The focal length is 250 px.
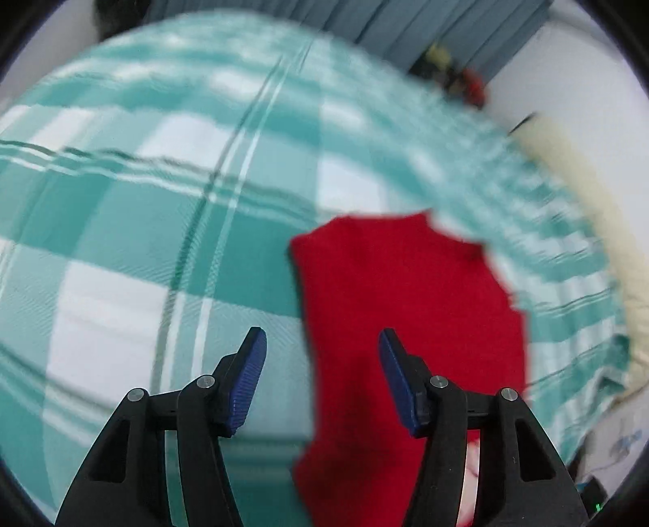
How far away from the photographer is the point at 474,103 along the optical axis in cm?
149.3

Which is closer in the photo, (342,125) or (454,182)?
(342,125)

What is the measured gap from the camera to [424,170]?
1.223 ft

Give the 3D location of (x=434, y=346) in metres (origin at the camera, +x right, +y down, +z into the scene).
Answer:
(0.097, 0.068, 0.194)

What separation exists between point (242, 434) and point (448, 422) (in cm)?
10.5

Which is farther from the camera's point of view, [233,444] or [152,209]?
[152,209]

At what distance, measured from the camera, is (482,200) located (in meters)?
0.504

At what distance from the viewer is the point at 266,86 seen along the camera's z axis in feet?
0.946

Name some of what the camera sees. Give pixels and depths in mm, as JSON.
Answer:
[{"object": "sweater", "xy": [405, 324], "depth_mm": 188}]

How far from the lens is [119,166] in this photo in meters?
0.140

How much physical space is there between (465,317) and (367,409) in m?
0.166

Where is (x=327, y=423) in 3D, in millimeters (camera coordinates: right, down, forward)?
(4, 93, 130)

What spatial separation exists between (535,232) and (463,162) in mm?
355

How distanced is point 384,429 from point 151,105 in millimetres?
366

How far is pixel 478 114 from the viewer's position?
46.11 inches

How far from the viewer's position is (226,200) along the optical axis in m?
0.172

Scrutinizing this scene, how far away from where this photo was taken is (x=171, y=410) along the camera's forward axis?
6.2cm

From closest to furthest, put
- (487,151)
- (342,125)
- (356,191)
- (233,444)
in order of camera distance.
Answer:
(233,444) < (356,191) < (342,125) < (487,151)
